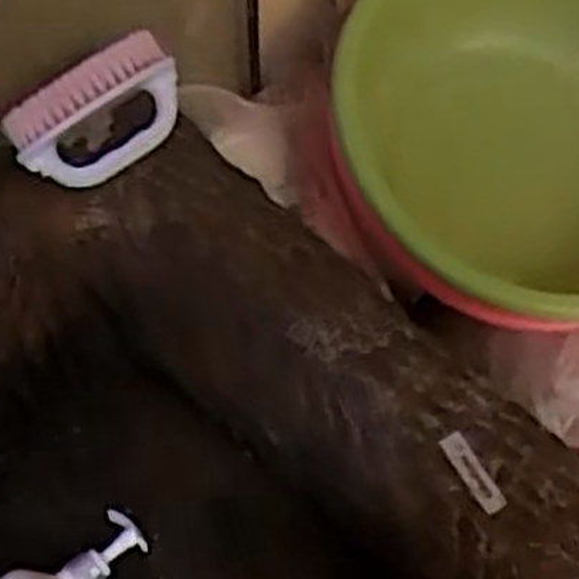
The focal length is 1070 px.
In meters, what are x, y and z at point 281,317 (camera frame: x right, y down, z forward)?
(-0.006, 0.020, 0.767)

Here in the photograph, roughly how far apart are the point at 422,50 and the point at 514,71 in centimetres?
12.8

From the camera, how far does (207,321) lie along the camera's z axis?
82.0cm

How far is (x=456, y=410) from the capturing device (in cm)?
73.4

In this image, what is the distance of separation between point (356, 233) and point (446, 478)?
1.435ft

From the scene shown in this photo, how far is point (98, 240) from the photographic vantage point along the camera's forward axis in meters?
0.808

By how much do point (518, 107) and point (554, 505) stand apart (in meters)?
0.571

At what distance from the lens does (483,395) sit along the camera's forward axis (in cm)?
73.5

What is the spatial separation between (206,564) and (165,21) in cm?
44.8

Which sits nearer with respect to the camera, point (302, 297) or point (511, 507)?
point (511, 507)

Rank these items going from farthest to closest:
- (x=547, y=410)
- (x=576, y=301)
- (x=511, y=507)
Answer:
1. (x=547, y=410)
2. (x=576, y=301)
3. (x=511, y=507)

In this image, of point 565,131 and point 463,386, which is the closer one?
point 463,386

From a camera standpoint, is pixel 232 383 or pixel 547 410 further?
pixel 547 410

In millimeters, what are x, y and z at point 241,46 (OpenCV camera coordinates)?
(-44, -218, 997)

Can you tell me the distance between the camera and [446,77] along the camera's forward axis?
43.36 inches

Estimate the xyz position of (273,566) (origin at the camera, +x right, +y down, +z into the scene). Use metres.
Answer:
(-0.013, 0.226, 0.853)

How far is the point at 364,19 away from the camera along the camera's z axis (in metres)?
1.003

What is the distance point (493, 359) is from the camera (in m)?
1.073

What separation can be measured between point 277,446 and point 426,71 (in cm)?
42.9

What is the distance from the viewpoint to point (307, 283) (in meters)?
0.789

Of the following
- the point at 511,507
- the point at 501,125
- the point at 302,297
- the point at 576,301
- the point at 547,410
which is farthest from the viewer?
the point at 501,125

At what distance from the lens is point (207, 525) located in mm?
858

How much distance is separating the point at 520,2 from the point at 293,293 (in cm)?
48.1
